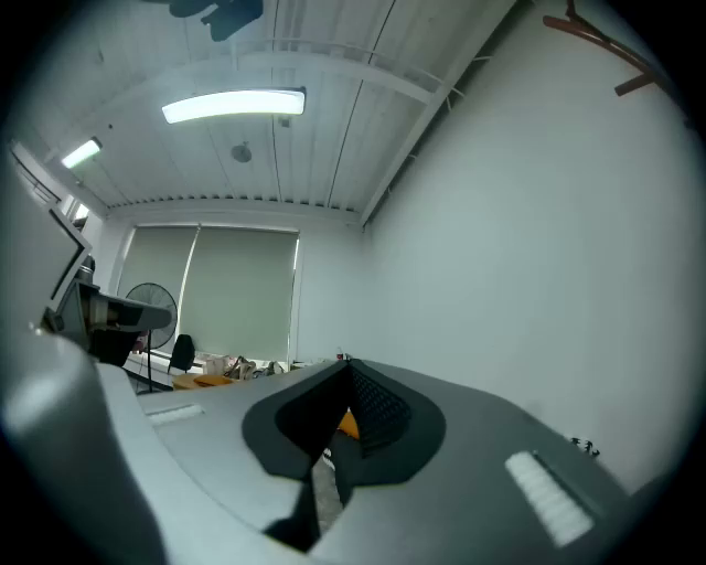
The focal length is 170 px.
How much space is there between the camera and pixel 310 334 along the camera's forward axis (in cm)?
208.7

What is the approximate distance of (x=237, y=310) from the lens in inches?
81.98

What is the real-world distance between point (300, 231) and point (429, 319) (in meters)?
2.11

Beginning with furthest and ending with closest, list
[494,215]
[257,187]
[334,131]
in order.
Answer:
[257,187]
[334,131]
[494,215]

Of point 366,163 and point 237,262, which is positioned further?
point 237,262

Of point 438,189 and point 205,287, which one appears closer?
point 438,189

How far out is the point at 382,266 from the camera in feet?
6.78

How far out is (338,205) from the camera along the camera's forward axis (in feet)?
8.18

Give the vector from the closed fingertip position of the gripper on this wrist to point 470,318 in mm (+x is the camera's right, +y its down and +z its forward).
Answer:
(696, 171, 733)

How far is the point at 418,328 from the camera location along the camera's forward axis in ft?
4.25

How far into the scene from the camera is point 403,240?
1.64m

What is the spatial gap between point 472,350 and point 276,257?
99.64 inches

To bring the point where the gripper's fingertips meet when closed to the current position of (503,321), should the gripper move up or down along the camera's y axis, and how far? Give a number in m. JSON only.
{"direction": "down", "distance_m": 0.152}

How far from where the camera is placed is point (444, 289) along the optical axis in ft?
3.51

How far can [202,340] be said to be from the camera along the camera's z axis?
1856 mm

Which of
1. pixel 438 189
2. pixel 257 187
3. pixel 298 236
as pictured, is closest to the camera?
pixel 438 189

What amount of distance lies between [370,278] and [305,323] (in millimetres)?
1093

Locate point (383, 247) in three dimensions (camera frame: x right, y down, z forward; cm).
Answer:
(40.1, -40.8, 208.0)

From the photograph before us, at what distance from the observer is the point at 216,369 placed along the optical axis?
1.62 metres

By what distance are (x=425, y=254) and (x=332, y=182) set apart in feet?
5.10

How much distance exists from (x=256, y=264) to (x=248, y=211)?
2.690ft

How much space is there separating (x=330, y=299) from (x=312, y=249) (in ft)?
2.53

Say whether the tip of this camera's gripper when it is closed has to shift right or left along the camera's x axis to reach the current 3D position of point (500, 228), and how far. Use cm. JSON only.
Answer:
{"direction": "right", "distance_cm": 78.0}

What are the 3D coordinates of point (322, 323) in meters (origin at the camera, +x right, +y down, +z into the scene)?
(-0.386, 0.586, 2.160)

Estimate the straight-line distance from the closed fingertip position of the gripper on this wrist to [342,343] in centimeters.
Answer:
219.9

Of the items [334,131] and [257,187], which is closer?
[334,131]

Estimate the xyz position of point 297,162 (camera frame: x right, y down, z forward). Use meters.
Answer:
(-0.639, -1.375, 1.680)
